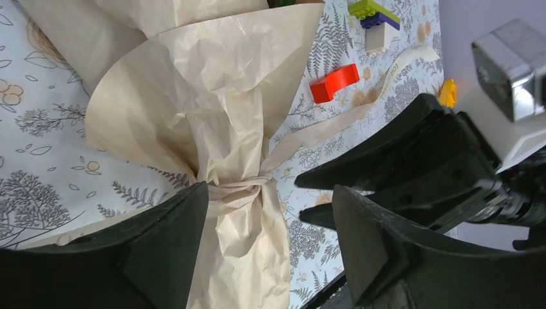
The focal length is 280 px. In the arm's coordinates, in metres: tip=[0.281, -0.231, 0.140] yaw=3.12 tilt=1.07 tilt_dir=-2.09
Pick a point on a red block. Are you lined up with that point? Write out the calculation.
Red block: at (344, 76)
Spot straight below the gripper: (212, 184)
Gap right in the image ≈ 0.222 m
Gap up in the image ≈ 0.131 m
Image right, in the arm's axes = (cos(yaw), sin(yaw)) = (cos(3.12), sin(3.12)) = (-1.000, 0.022)
Image up, in the arm's axes = (-sin(yaw), cos(yaw)) = (-0.022, -1.000)
Move = gap right · image right + gap up · image up = 0.222 · (-1.000, 0.022) + 0.131 · (-0.022, -1.000) = (-0.225, -0.126) m
New position = tip + move = (0.281, -0.231) + (-0.225, -0.126) = (0.056, -0.357) m
Length of the move = √((-0.225)² + (-0.126)²) = 0.258 m
Lined up (within 0.02 m)? 0.258 ≥ 0.02, so no
